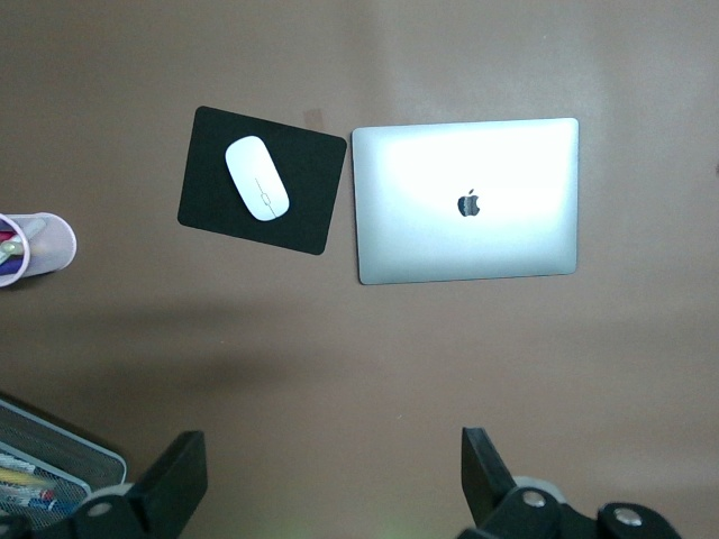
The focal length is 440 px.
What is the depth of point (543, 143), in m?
0.58
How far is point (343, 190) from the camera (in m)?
0.59
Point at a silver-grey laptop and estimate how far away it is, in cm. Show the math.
Location: (461, 201)
Edges: (356, 206), (576, 196)
Size in pixels = sqrt((576 - 356)^2 + (206 - 196)^2) = 220 px
Actual size: about 30.0 cm
Distance from the camera = focal length * actual size / size in pixels = 440 * 30.0 / 220 = 60.0 cm
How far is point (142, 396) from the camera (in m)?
0.63
